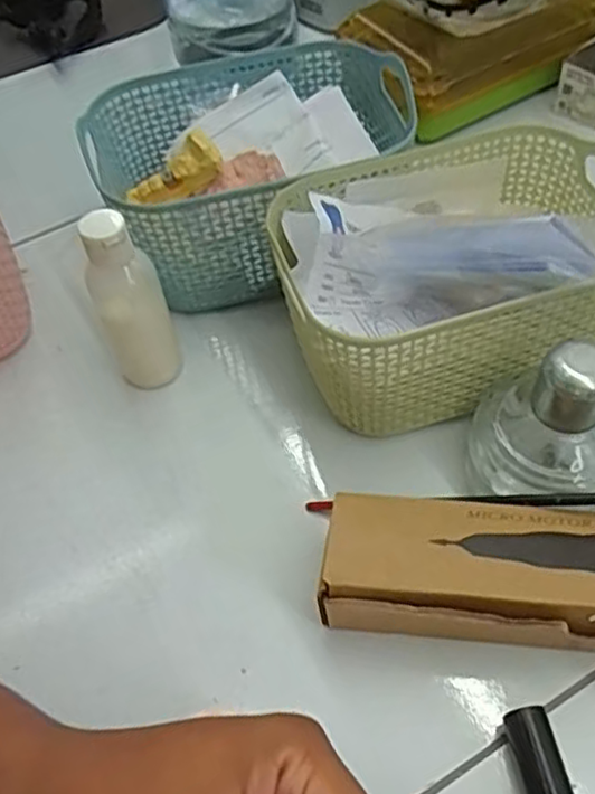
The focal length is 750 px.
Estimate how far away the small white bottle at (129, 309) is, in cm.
37.5
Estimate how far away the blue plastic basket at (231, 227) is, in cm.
43.5
